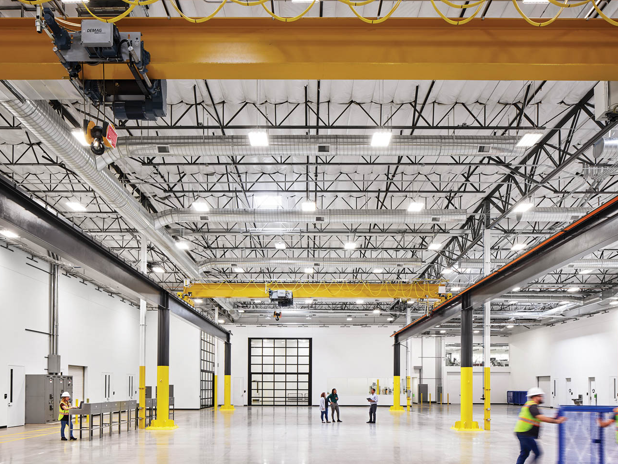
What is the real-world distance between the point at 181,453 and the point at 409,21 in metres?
13.3

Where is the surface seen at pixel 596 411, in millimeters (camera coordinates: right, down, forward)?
(6122, 3826, 12396)

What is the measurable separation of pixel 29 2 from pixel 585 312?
144 ft

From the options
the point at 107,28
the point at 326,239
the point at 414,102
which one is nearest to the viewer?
the point at 107,28

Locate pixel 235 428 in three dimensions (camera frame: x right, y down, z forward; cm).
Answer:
(-321, 864, 2557)

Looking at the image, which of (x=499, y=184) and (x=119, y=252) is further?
(x=119, y=252)

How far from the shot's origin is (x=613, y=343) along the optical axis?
4105 centimetres

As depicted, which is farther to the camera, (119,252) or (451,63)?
(119,252)

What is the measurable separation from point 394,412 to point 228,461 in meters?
28.1

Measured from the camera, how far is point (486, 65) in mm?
9084

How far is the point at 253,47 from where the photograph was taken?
9061mm

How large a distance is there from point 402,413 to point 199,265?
17.8 meters

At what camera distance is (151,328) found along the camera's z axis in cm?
4976

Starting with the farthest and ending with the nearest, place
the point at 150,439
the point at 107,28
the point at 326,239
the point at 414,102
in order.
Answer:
the point at 326,239
the point at 150,439
the point at 414,102
the point at 107,28

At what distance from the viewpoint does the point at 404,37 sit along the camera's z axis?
29.7ft

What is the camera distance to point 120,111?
9.15 m

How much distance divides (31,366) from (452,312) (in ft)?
69.5

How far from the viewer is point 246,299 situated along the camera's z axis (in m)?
48.7

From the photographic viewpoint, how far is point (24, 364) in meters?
28.7

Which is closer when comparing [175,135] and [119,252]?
[175,135]

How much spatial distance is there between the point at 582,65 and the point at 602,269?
3027 centimetres

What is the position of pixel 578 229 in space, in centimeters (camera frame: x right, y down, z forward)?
(657, -6, 1417)

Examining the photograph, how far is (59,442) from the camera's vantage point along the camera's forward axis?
19.9 m
